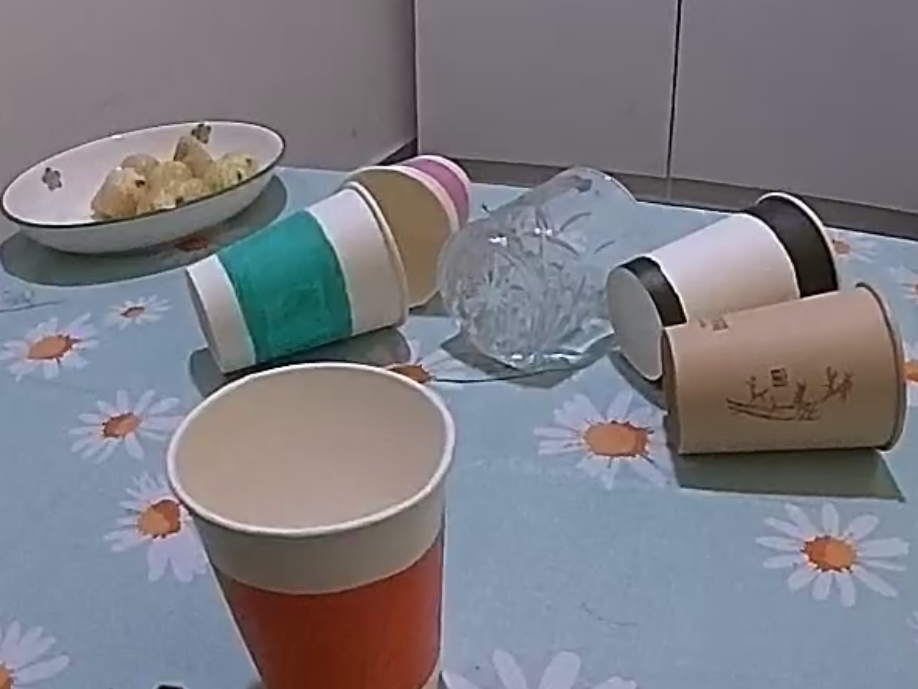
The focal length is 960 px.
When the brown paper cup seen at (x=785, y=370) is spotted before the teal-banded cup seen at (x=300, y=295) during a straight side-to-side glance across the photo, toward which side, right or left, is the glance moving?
Left.
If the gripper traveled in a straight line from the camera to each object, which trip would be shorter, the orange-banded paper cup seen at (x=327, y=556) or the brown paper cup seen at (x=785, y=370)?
The orange-banded paper cup.
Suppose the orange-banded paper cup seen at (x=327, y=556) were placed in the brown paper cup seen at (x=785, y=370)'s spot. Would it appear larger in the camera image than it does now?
No.
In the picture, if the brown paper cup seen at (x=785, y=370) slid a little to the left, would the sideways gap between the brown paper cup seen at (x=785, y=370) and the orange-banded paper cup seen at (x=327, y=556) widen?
No.
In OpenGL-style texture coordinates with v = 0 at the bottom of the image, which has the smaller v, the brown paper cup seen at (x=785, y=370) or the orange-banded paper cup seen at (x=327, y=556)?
The orange-banded paper cup.
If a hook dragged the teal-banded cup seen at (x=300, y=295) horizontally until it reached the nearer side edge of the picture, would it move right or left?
Left.
